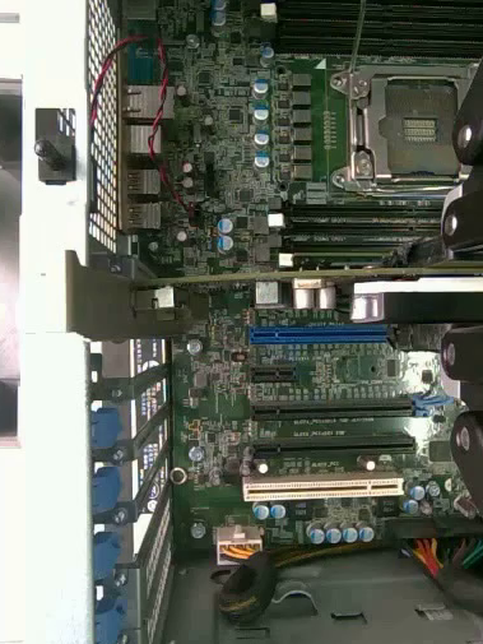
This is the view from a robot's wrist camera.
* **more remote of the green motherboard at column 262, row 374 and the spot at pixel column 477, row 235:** The green motherboard at column 262, row 374
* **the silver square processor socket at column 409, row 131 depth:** 28.8 centimeters
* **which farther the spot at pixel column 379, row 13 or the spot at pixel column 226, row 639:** The spot at pixel column 379, row 13
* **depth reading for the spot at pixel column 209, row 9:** 28.3 centimeters
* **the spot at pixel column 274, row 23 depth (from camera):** 28.4 centimeters
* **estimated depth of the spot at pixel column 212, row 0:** 28.3 centimeters
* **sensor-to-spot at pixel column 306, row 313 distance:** 28.5 centimeters
